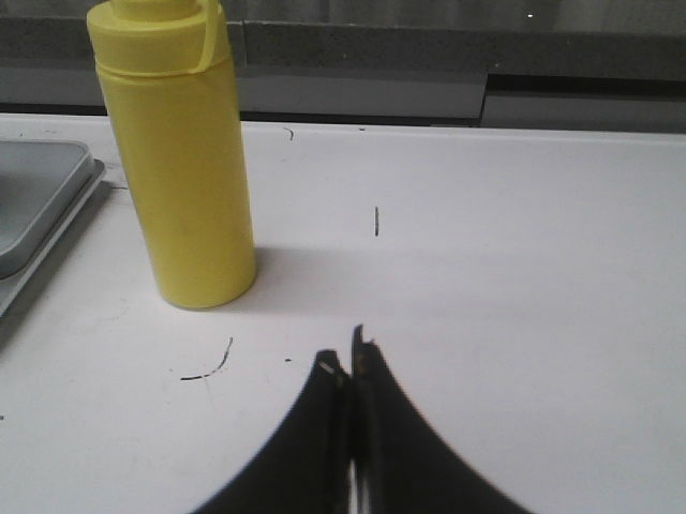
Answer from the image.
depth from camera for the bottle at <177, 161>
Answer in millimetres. 255 mm.
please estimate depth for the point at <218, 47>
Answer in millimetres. 226 mm.
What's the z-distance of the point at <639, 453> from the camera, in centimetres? 25.2 cm.
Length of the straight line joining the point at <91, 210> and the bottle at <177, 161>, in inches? 7.2 in.
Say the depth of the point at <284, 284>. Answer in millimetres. 340 mm.
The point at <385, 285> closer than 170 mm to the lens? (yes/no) No.
